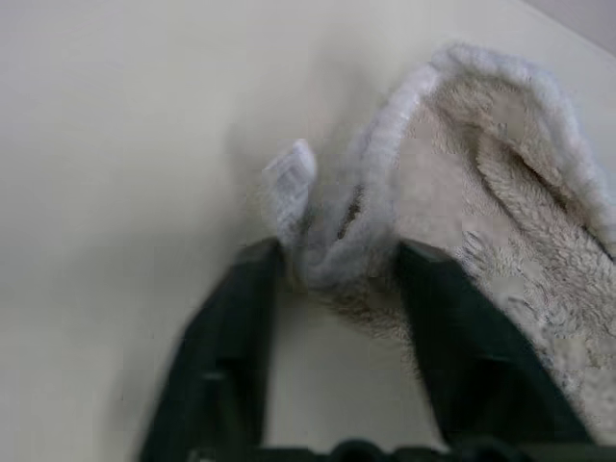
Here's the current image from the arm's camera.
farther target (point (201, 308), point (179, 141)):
point (179, 141)
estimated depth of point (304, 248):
100 mm
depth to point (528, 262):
111 mm
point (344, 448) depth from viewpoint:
61 mm
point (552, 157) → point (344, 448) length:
89 mm
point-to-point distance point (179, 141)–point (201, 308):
61 mm
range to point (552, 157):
99 mm
